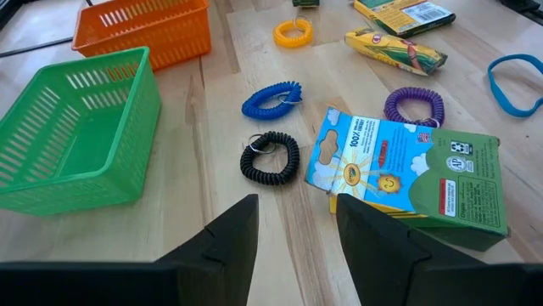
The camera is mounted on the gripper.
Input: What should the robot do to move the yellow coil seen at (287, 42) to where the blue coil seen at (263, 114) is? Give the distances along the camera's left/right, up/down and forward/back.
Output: 0.025 m to the left, 0.096 m down and 0.071 m back
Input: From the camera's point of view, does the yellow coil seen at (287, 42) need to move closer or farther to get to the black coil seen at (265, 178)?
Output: Closer
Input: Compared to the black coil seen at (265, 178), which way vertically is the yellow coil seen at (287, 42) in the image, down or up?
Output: Up
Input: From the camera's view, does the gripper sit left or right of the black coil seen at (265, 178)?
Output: Right
